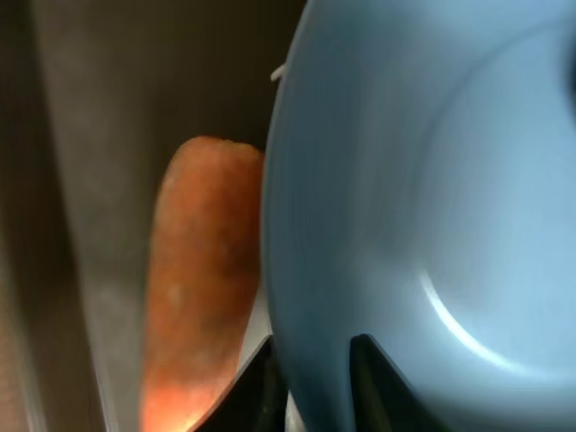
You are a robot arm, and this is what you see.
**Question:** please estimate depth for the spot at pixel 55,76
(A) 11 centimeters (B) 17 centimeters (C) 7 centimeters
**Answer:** (A)

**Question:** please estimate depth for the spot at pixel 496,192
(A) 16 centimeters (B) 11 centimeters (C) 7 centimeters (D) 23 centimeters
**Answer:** (B)

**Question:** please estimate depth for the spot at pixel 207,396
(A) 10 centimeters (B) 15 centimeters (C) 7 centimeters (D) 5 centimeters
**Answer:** (A)

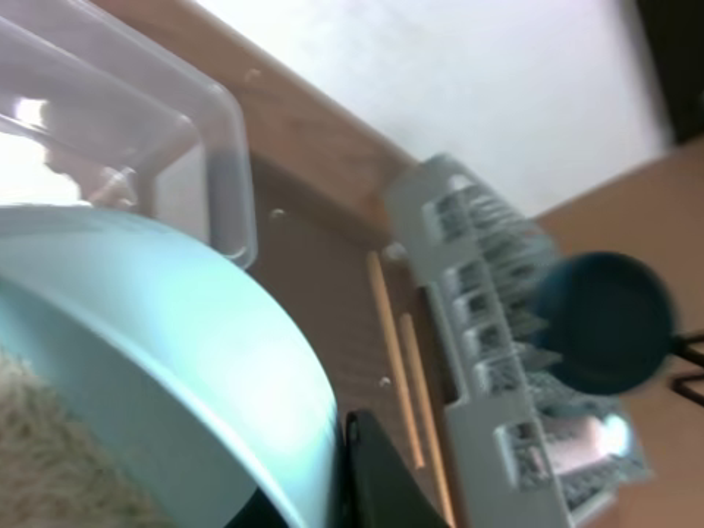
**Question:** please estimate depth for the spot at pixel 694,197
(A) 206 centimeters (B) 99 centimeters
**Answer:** (B)

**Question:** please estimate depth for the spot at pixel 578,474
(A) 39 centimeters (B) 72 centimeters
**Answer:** (B)

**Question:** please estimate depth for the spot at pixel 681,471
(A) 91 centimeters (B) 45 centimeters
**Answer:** (A)

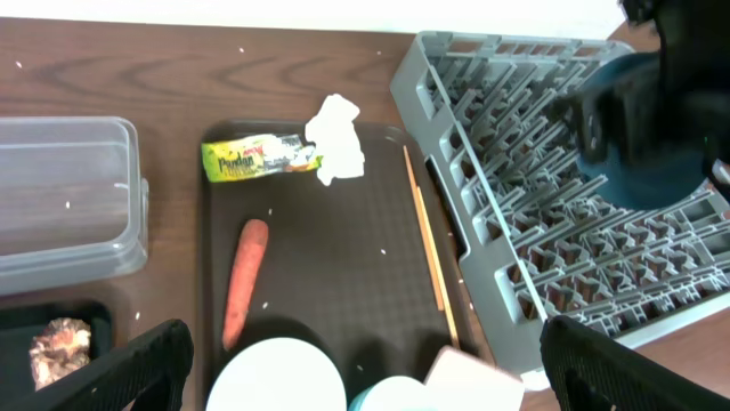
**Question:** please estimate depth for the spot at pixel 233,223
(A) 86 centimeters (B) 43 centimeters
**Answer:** (B)

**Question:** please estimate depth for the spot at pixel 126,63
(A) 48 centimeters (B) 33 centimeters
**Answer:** (A)

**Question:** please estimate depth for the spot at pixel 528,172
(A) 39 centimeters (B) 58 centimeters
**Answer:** (B)

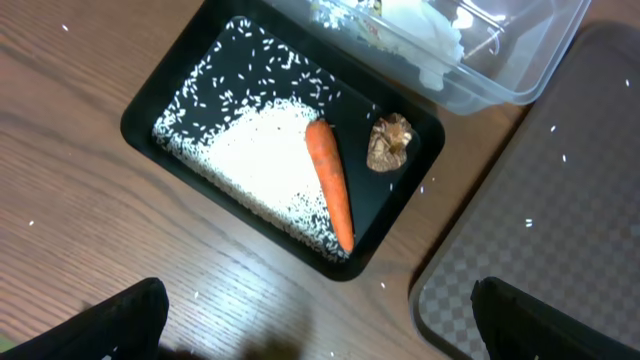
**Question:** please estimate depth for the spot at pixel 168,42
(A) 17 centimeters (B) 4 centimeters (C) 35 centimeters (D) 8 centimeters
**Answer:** (C)

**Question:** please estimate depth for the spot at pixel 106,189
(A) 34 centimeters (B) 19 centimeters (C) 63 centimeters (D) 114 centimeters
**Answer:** (A)

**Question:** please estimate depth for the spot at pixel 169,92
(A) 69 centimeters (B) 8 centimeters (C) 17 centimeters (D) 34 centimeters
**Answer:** (D)

